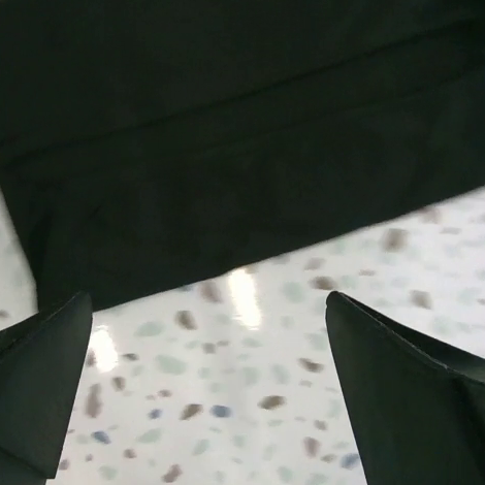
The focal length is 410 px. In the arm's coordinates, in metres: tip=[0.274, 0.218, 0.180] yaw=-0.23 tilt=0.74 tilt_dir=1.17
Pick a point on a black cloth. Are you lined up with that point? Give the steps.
Black cloth: at (172, 143)
Spot straight below the gripper: (177, 244)
Gap right in the picture ≈ -0.002 m
Gap up in the picture ≈ 0.075 m
Picture right, in the arm's axes = (cos(yaw), sin(yaw)) = (cos(-0.23), sin(-0.23)) = (0.974, -0.228)
Picture up, in the arm's axes = (-sin(yaw), cos(yaw)) = (0.228, 0.974)
Move = gap right × picture right + gap up × picture up = -0.002 × (0.974, -0.228) + 0.075 × (0.228, 0.974) = (0.015, 0.074) m
Target = tip + move = (0.274, 0.218) + (0.015, 0.074) = (0.289, 0.292) m
Length of the move = √(0.015² + 0.074²) = 0.076 m
Lined up (within 0.02 m)? 0.076 ≥ 0.02, so no
